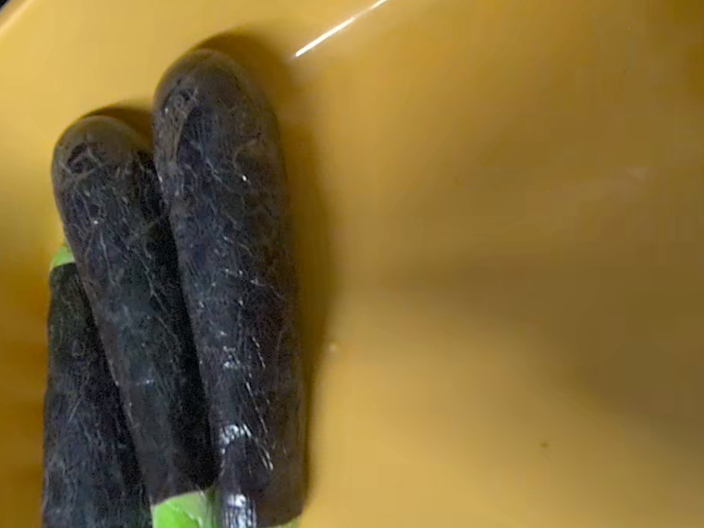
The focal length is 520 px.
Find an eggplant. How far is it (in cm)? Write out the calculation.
Pixel: (218, 145)
Edge pixels: (195, 338), (297, 321)
Size in pixels = √((297 - 195)² + (338 - 321)²) = 103 px
Real size ≈ 2.8 cm
Depth = focal length · real size / size in pixels = 520 · 2.8 / 103 = 14.1 cm
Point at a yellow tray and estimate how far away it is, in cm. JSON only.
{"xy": [661, 109], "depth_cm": 12.2}
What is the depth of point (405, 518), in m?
0.149
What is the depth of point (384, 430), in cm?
15.5
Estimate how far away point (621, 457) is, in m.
0.124
